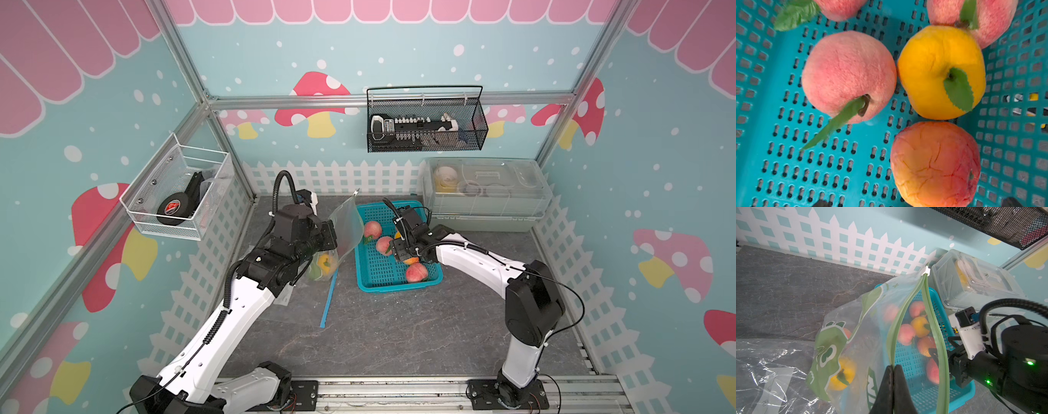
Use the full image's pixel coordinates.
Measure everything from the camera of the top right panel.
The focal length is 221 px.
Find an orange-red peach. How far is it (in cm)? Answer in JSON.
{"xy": [935, 167], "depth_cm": 15.2}
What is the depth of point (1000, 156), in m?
0.184
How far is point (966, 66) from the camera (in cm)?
17.1
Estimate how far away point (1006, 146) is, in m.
0.174
